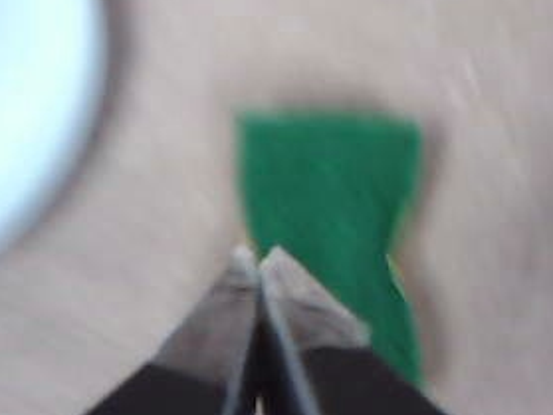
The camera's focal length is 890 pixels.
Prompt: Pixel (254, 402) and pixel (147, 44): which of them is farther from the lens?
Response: pixel (147, 44)

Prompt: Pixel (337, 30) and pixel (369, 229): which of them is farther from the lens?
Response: pixel (337, 30)

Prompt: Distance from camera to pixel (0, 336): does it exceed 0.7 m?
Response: no

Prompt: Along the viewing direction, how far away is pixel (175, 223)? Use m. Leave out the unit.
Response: 0.354

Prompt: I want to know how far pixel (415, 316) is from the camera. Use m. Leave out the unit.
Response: 0.342

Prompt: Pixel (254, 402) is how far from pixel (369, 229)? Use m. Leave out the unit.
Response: 0.203

